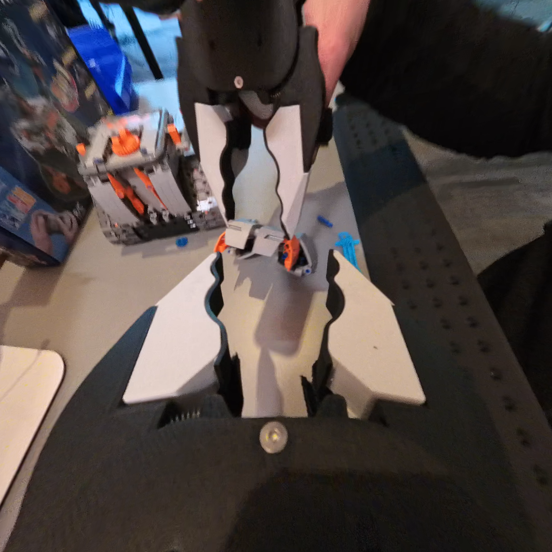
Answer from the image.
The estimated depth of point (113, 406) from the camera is 58 millimetres.
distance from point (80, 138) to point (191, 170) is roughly 234 millimetres
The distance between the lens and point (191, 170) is 277 millimetres.
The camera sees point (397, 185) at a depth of 299 millimetres.
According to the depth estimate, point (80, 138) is 359 millimetres from the camera.
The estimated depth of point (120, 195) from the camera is 248 millimetres.
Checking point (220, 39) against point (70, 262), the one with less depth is point (220, 39).
